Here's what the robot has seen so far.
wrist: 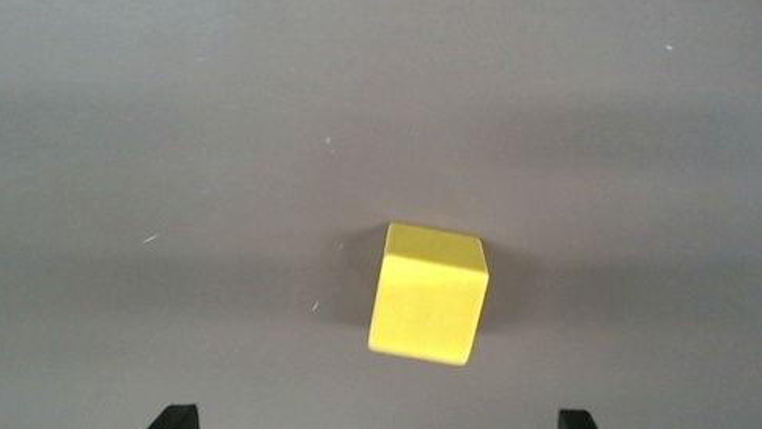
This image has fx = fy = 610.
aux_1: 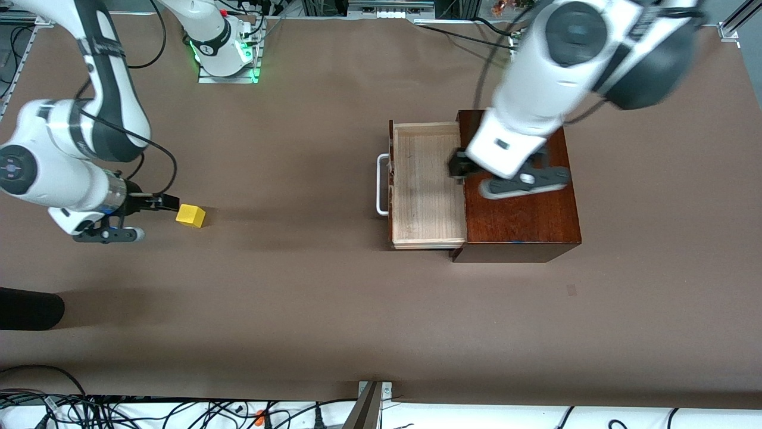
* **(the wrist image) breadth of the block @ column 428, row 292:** 1.9 in.
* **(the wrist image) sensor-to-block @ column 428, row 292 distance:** 11.2 in.
